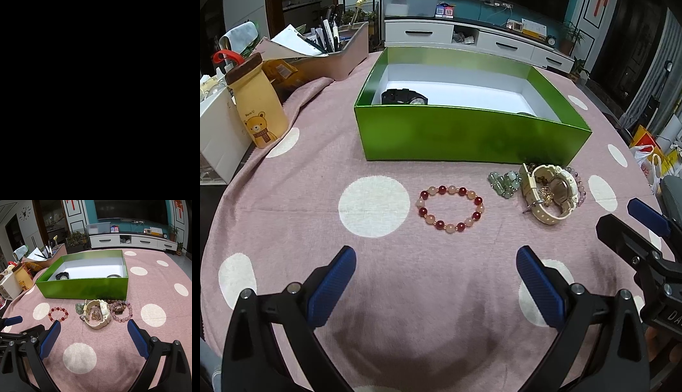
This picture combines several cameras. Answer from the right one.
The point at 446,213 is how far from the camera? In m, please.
0.189 meters.
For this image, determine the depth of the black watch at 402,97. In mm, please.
Maybe 270 millimeters.
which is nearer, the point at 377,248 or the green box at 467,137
The point at 377,248 is closer to the camera.
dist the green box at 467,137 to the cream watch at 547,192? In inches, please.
Best guess: 4.3 inches.
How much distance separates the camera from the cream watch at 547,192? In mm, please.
About 199 millimeters.
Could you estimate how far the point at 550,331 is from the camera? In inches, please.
The point at 550,331 sits about 5.2 inches away.
